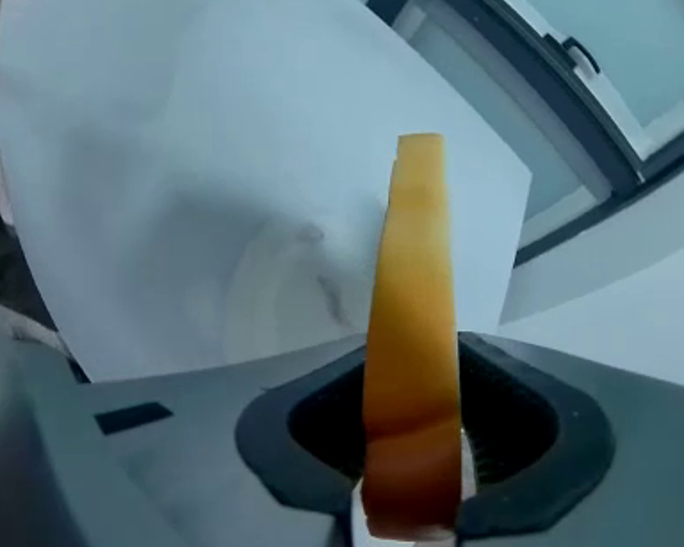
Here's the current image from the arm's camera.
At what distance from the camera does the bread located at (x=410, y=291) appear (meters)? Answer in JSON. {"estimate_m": 0.084}
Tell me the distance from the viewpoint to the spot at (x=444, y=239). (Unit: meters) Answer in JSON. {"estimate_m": 0.089}
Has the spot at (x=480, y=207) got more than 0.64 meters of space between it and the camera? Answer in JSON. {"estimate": false}
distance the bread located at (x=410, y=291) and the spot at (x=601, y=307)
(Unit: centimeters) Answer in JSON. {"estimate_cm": 66.8}
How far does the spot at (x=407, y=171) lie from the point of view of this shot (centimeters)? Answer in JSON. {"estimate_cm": 10.2}
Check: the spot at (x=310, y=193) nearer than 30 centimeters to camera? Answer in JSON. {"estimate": true}
